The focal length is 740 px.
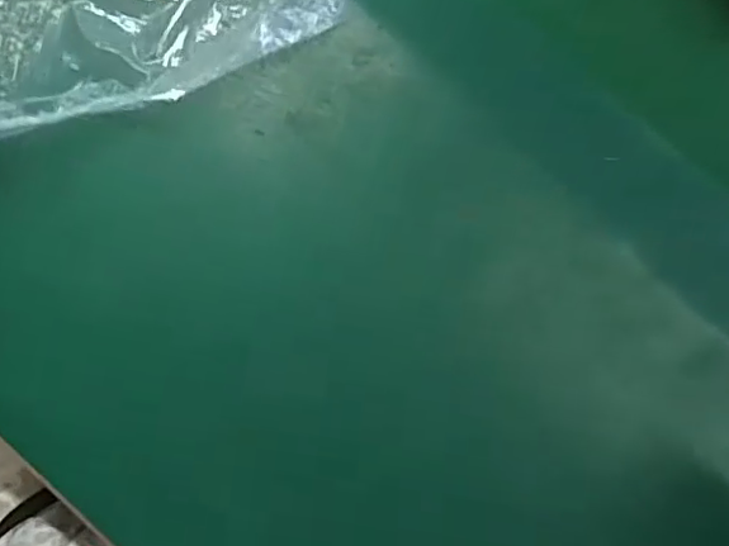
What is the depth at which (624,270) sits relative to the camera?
1.182ft

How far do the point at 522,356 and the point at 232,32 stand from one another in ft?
0.667

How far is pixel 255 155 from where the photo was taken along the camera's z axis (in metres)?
0.358

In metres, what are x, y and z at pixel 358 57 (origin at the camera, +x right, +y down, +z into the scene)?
(-0.004, -0.099, 0.339)

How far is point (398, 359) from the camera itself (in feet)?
1.319

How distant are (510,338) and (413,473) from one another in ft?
0.279

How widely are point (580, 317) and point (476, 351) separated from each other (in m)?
0.053

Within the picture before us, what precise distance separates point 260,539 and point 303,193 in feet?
0.633

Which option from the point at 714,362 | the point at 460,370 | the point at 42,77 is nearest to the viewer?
the point at 42,77

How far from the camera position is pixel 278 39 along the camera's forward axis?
0.322 meters

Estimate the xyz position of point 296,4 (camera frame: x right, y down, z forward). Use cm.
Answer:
(-3.1, -12.1, 32.8)

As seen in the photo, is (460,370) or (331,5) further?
(460,370)

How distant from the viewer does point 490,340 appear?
0.382 m

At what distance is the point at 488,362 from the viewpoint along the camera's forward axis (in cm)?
38.1

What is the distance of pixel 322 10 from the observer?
331 mm

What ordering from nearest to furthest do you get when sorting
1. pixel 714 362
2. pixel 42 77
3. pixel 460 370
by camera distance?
pixel 42 77 < pixel 714 362 < pixel 460 370

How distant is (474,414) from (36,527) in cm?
24.0

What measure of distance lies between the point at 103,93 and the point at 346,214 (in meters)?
0.133

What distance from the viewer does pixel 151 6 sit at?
318mm

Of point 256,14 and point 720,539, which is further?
point 720,539

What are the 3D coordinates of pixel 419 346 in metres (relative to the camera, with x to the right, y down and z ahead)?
(0.026, 0.038, 0.397)

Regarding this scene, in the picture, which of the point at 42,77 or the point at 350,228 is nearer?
the point at 42,77

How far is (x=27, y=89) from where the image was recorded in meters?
0.309
